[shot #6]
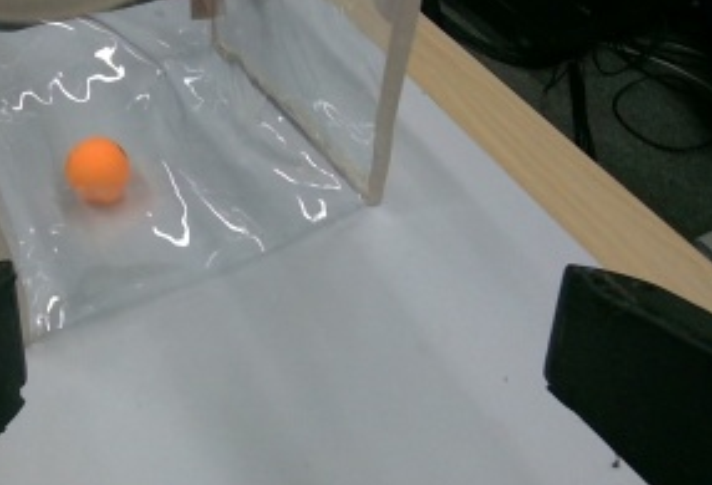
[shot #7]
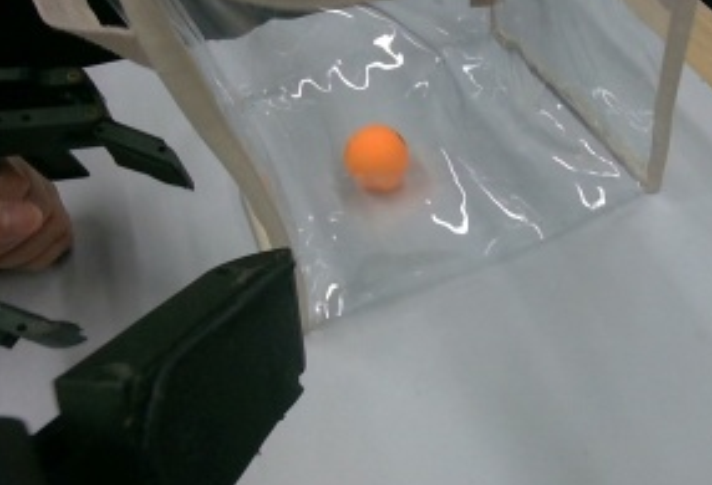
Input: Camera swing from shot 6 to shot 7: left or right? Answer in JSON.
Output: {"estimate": "left"}
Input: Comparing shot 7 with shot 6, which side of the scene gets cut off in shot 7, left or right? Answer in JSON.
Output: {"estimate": "right"}
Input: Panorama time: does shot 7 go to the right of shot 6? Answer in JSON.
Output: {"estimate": "no"}
